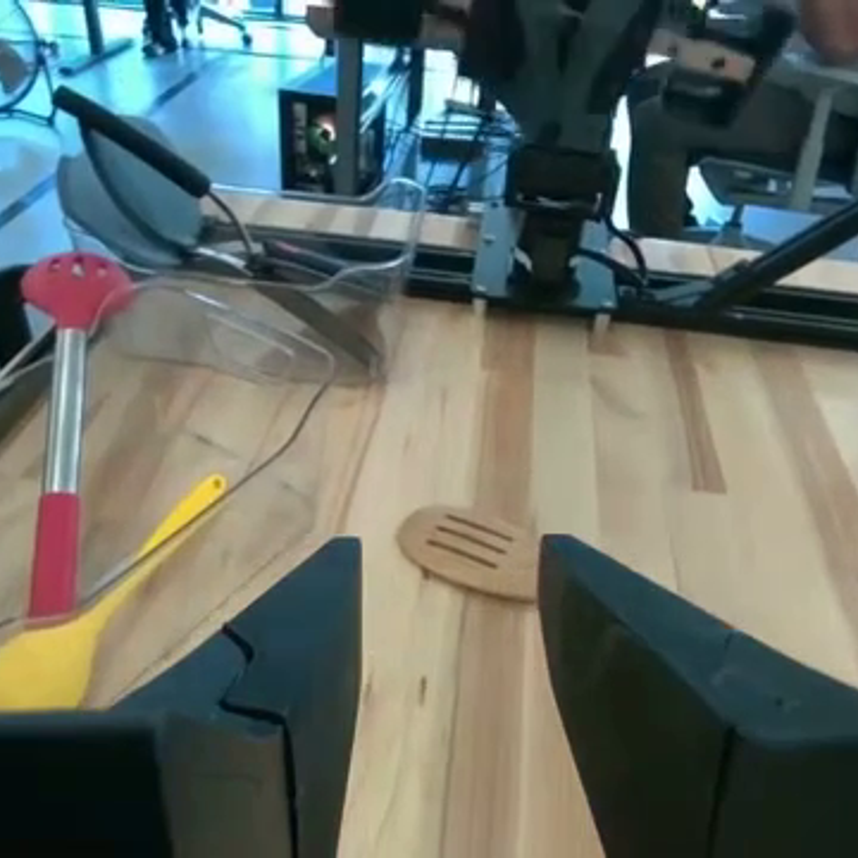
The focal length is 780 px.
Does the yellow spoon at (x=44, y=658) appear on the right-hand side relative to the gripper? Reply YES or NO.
NO
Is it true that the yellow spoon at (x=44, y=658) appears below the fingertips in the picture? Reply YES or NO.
YES.
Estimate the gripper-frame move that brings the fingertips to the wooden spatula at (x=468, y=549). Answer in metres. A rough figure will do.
Go 0.04 m to the right, 0.16 m down and 0.31 m forward.
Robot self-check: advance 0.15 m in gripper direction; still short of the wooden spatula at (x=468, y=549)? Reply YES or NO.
YES
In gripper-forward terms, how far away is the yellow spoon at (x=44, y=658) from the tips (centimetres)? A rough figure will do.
Estimated 20 cm.
